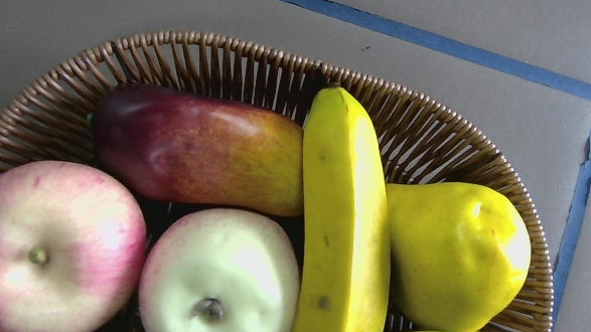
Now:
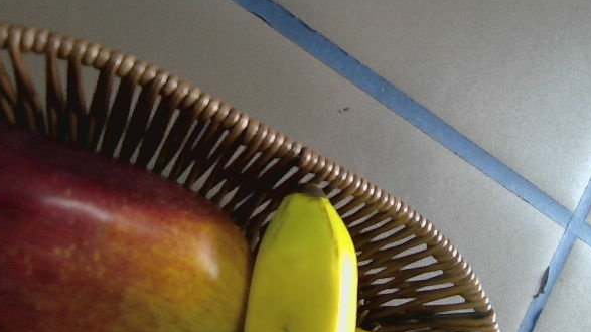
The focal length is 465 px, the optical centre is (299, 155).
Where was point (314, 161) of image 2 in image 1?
[330, 69]
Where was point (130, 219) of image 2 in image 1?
[224, 112]
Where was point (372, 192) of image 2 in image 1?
[376, 82]
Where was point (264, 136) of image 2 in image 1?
[294, 60]
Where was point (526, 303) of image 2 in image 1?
[574, 171]
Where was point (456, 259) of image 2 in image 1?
[456, 117]
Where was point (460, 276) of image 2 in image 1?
[464, 130]
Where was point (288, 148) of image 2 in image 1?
[311, 64]
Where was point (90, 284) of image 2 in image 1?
[210, 147]
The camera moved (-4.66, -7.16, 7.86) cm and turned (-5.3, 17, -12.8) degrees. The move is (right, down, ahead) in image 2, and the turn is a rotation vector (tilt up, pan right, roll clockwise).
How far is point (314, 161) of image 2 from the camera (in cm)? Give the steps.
In image 1: (330, 69)
Lens distortion: small
Corrected for the turn = (330, 69) rotated by (5.3, -17, 12.8) degrees = (215, 15)
Parallax in y = 15 - 161 = -146 px
Pixels from centre = 15 - 155 = -140 px
Depth = (focal length * move down - pixels from centre * move ahead) / parallax = (465 * (-7.16) - (-140) * 7.86) / (-146) = (-3329.4 - (-1100.4)) / (-146) = -2229 / (-146) = 15.3 cm
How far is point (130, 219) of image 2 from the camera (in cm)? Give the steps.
In image 1: (224, 112)
Lens distortion: small
Corrected for the turn = (224, 112) rotated by (5.3, -17, 12.8) degrees = (88, 28)
Parallax in y = 28 - 219 = -191 px
Pixels from centre = 28 - 155 = -127 px
Depth = (focal length * move down - pixels from centre * move ahead) / parallax = (465 * (-7.16) - (-127) * 7.86) / (-191) = (-3329.4 - (-998.22)) / (-191) = -2331.18 / (-191) = 12.2 cm
